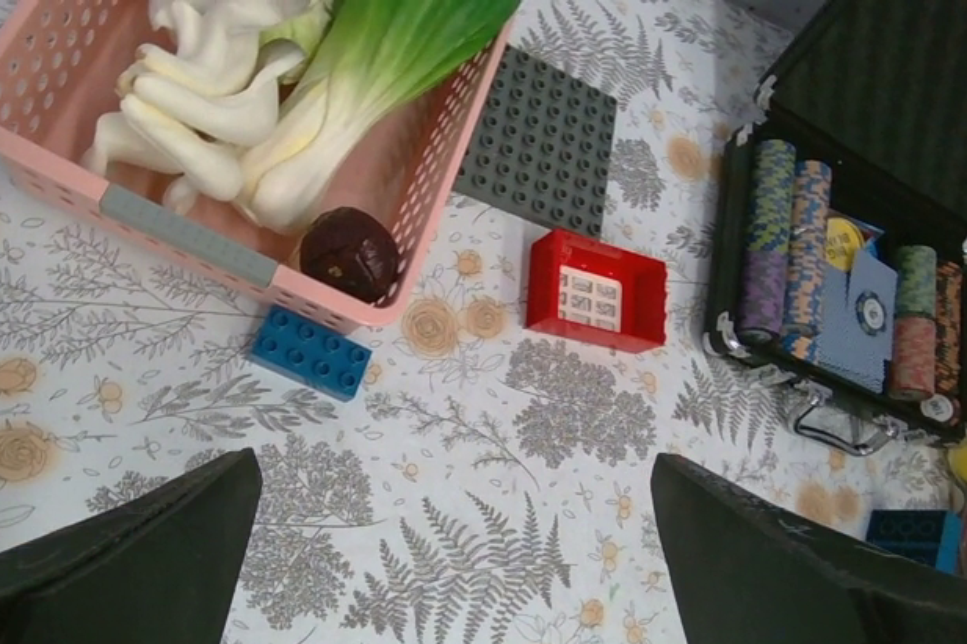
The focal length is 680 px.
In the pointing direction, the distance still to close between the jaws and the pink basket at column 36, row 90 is 9.4 in.
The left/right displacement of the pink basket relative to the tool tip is 8.2 in left.
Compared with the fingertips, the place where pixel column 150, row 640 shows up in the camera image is lower.
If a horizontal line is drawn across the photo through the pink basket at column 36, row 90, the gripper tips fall below it.
